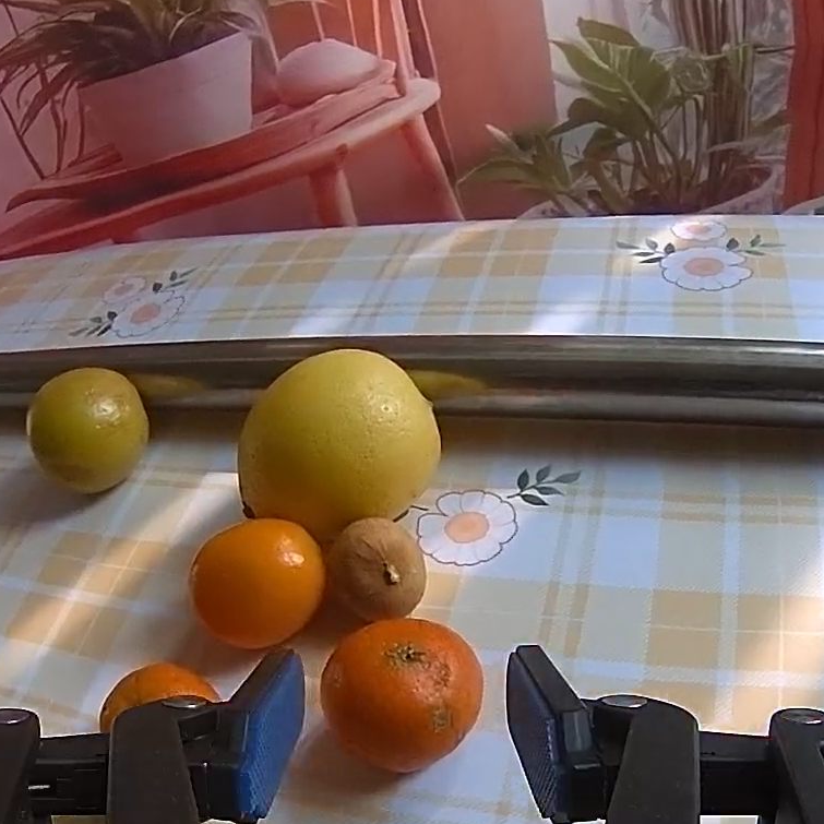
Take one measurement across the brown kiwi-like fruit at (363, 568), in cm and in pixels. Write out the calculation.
True span ~ 2.6 cm
Edge pixels: (329, 570), (426, 567)
Apparent span = sqrt((426 - 329)**2 + (570 - 567)**2) = 97 px
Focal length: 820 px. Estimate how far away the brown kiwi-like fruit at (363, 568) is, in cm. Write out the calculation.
Distance = focal length * true span / apparent span = 820 * 2.6 / 97 = 22.0 cm
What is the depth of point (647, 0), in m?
0.638
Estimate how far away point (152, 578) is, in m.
0.262
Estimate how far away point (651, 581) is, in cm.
21.9
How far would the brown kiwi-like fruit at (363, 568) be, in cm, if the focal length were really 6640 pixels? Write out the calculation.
Distance = focal length * true span / apparent span = 6640 * 2.6 / 97 = 178.0 cm
